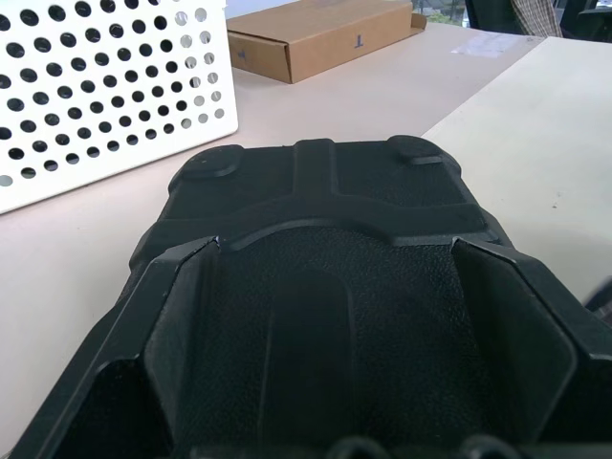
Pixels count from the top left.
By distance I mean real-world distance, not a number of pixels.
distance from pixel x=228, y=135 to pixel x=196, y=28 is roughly 8.2 centimeters
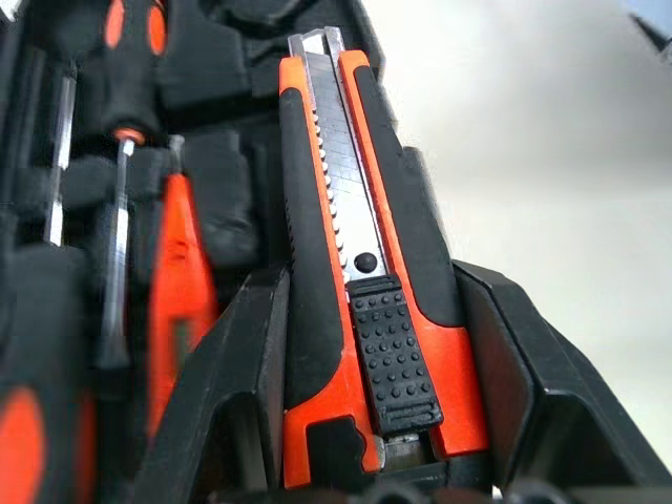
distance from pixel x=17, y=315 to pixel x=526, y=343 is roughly 13.0 centimeters
